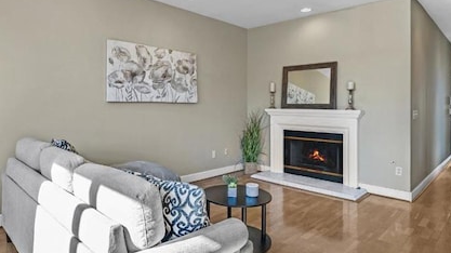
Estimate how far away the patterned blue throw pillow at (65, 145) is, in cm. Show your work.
Endpoints: (50, 141), (76, 150)
Real span ≈ 24.0 cm
Span in pixels = √((76 - 50)² + (150 - 141)²) = 28 px
Focal length ≈ 320 px
Distance from the camera = focal length · real span / span in pixels = 320 · 24.0 / 28 = 274.3 cm
